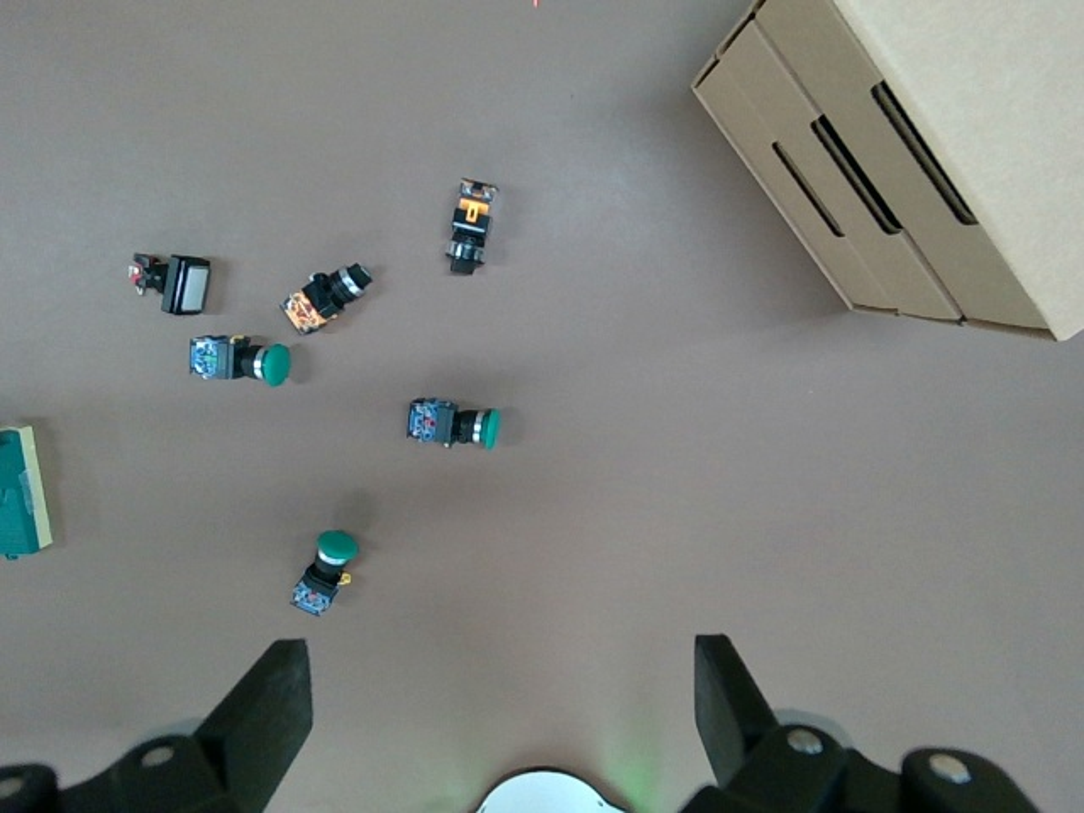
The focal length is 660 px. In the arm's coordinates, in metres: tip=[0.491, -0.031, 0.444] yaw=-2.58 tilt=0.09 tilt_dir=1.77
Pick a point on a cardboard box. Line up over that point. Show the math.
Cardboard box: at (908, 131)
Spot straight below the gripper: (545, 376)
Error right in the picture ≈ 0.190 m
Error up in the picture ≈ 0.161 m
Picture right, in the arm's axes = (cos(yaw), sin(yaw)) = (cos(-2.58), sin(-2.58)) = (-0.846, -0.533)
Picture up, in the arm's axes = (-sin(yaw), cos(yaw)) = (0.533, -0.846)
Move = error right · picture right + error up · picture up = 0.190 · (-0.846, -0.533) + 0.161 · (0.533, -0.846) = (-0.075, -0.237) m
Goal = tip + move = (0.491, -0.031) + (-0.075, -0.237) = (0.416, -0.268) m
Distance to move = √((-0.075)² + (-0.237)²) = 0.249 m
Lined up before moving (within 0.02 m)? 0.249 ≥ 0.02, so no
